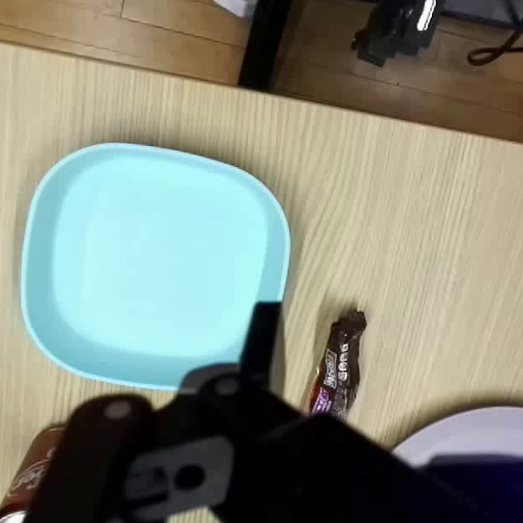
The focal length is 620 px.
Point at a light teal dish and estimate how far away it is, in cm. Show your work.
Pixel: (158, 246)
Edge pixels: (23, 246), (284, 290)
Size in the image = √((284 − 23)² + (290 − 246)²) = 265 px
Actual size ≈ 18.8 cm
Depth = focal length × actual size ÷ size in the image = 620 × 18.8 ÷ 265 = 44.0 cm
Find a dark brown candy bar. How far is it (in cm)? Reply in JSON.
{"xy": [334, 390], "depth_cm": 51.3}
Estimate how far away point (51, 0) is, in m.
1.076
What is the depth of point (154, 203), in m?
0.466
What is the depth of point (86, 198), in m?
0.457
